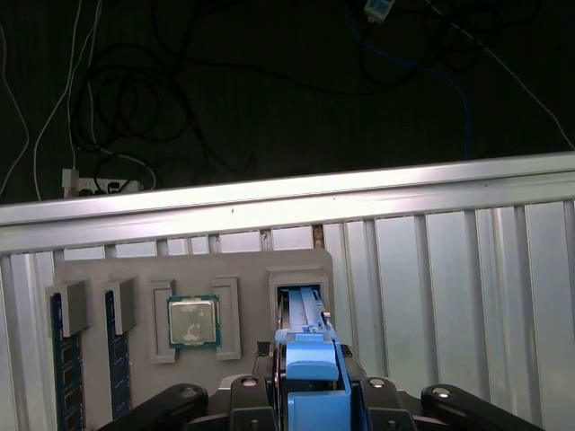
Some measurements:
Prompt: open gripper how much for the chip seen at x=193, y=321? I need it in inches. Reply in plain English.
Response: To grasp the chip seen at x=193, y=321, the gripper must open about 1.4 inches.

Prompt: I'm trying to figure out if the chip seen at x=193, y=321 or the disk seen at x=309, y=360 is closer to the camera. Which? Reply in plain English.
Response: The nearer to the camera, of the chip seen at x=193, y=321 and the disk seen at x=309, y=360, is the disk.

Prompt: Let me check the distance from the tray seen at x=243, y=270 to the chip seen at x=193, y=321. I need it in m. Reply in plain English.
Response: Straight-line distance, the tray seen at x=243, y=270 to the chip seen at x=193, y=321: 0.050 metres.

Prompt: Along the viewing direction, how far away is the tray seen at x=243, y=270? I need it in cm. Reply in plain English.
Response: From the lens, the tray seen at x=243, y=270 is about 26.6 centimetres away.

